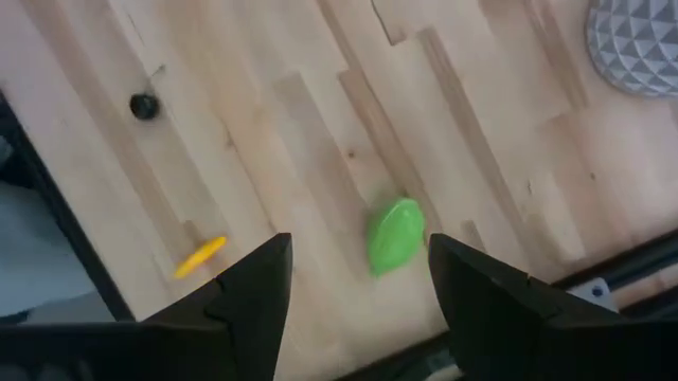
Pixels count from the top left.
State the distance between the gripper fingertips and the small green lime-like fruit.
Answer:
228 mm
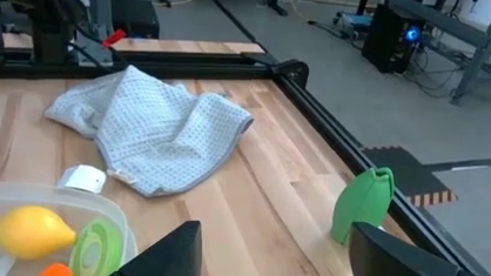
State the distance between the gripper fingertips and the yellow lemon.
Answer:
265 mm
